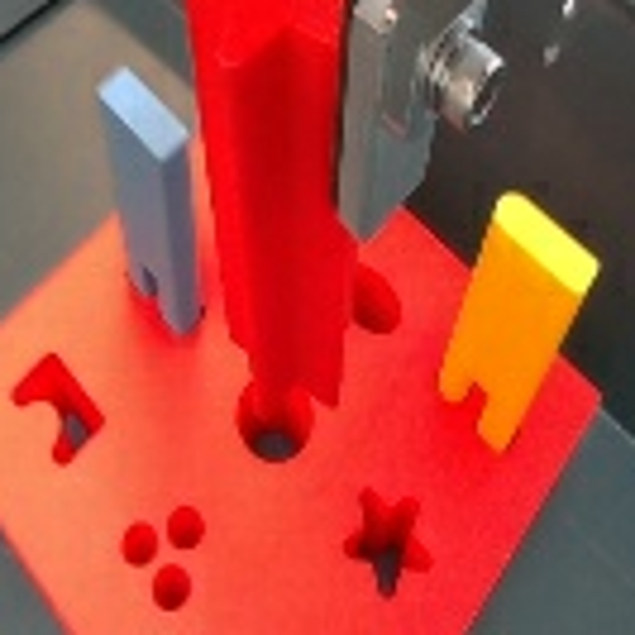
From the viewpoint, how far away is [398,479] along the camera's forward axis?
0.346m

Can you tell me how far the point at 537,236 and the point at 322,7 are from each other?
0.577ft

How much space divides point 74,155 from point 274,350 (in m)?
0.332

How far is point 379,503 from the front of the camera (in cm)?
34.6

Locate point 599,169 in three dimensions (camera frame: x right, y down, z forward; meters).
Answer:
(0.139, -0.055, 0.374)

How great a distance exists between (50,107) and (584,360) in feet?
1.162

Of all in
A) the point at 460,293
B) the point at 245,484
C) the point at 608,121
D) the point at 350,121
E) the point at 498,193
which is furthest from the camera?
the point at 498,193

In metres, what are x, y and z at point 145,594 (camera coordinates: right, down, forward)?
(-0.072, 0.087, 0.314)

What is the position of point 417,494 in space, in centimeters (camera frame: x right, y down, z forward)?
(4.5, 5.9, 34.4)

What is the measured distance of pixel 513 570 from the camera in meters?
0.386

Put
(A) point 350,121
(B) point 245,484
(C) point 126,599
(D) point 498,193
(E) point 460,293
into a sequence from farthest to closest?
(D) point 498,193, (E) point 460,293, (B) point 245,484, (C) point 126,599, (A) point 350,121

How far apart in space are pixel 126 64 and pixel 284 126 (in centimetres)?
40.4

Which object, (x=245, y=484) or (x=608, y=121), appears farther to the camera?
(x=608, y=121)

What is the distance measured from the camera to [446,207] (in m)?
0.454

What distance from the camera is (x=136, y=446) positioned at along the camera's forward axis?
340 millimetres

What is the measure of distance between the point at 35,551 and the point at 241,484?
0.299 ft

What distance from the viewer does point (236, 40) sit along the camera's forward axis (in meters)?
0.120

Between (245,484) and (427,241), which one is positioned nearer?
(245,484)

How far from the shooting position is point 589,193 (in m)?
0.383

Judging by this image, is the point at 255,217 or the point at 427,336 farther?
the point at 427,336

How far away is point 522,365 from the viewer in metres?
0.315

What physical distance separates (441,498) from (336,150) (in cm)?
23.1

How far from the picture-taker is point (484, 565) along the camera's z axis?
0.334 m
